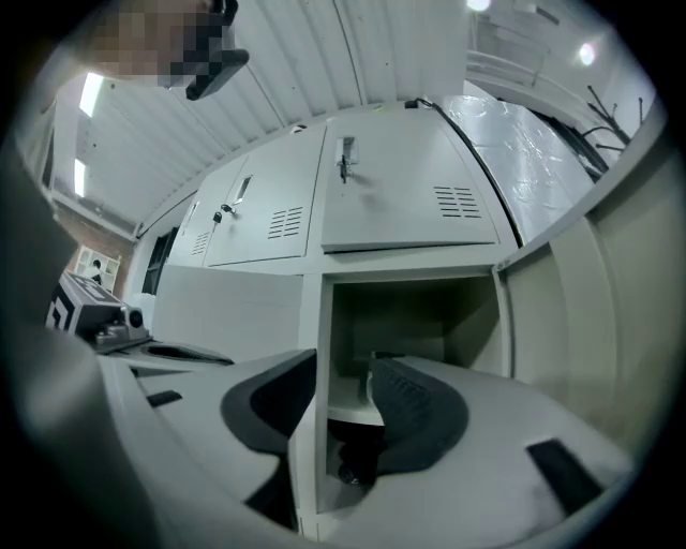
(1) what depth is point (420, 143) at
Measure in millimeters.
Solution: approx. 257 mm
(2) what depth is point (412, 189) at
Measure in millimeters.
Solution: approx. 223 mm
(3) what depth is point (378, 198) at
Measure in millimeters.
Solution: approx. 226 mm
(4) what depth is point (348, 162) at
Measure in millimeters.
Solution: approx. 260 mm
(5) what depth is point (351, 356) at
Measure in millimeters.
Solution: approx. 558 mm
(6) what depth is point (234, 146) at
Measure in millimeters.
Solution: approx. 1220 mm
